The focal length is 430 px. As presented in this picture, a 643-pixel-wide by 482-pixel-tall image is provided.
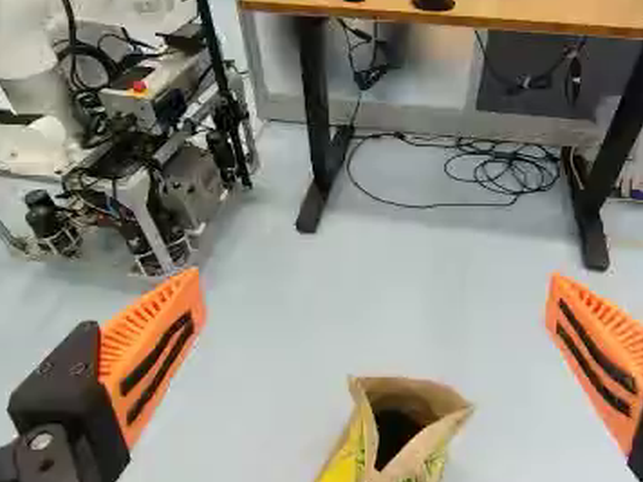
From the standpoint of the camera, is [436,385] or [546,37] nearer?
[436,385]

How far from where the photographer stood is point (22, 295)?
1267 millimetres

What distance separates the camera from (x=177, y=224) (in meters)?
1.11

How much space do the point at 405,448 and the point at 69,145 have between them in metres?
0.81

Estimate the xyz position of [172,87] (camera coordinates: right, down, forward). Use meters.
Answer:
(-0.314, -0.328, 0.928)

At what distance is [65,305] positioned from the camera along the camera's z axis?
4.018 ft

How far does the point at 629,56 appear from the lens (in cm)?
110.6

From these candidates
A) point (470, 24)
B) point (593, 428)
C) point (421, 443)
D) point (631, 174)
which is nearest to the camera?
point (421, 443)

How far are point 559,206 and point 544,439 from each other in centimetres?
70.3

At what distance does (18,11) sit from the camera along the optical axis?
0.67 meters

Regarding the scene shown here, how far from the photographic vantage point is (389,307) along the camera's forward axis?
110.4 centimetres

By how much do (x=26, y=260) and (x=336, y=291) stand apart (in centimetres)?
90.7

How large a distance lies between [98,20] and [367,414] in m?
0.96

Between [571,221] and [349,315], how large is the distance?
727 mm

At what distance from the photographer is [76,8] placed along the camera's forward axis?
932mm

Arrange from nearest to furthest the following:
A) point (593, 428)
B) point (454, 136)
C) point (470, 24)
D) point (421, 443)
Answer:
point (421, 443) → point (470, 24) → point (593, 428) → point (454, 136)

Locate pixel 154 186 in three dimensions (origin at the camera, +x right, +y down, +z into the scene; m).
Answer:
(-0.343, -0.116, 0.936)

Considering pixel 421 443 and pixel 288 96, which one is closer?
pixel 421 443

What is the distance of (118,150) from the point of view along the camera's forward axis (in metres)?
0.94

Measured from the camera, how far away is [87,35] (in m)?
0.97

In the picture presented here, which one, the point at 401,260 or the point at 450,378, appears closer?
the point at 450,378

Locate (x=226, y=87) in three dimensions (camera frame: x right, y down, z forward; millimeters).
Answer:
(-233, -382, 1070)

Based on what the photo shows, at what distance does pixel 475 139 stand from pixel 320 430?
108.5 centimetres
